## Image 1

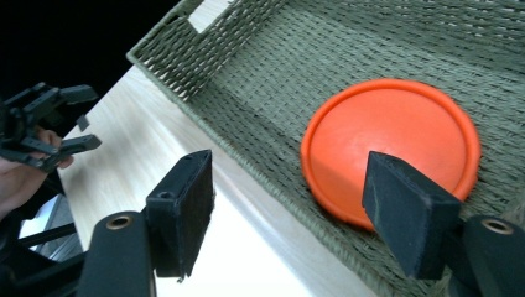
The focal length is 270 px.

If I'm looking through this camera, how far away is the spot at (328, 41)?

356 millimetres

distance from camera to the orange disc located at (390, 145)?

249 millimetres

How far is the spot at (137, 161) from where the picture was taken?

424 millimetres

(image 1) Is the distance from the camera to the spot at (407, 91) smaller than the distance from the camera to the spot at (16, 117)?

yes

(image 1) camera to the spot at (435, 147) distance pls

233 millimetres

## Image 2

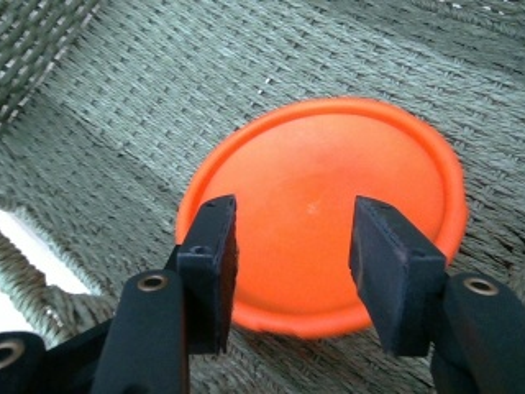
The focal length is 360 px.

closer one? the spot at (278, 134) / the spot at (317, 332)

the spot at (317, 332)

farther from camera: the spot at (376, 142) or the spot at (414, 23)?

the spot at (414, 23)

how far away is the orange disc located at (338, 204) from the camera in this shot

200 millimetres

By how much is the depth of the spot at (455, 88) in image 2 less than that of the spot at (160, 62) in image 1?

138 millimetres

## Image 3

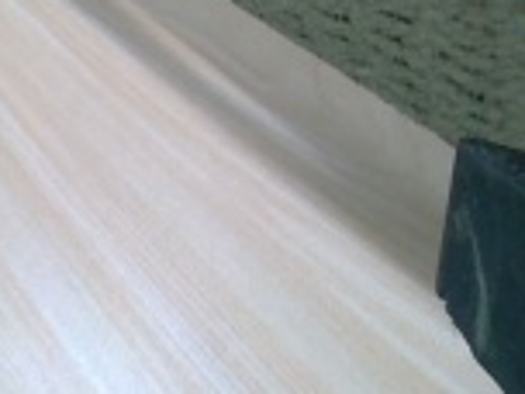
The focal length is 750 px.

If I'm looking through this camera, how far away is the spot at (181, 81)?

304 millimetres

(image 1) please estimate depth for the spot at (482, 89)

251 millimetres

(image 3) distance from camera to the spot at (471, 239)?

100 millimetres

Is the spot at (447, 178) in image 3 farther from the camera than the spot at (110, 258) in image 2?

yes

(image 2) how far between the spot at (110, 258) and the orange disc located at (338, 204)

141 millimetres

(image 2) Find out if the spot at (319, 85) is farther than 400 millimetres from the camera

no

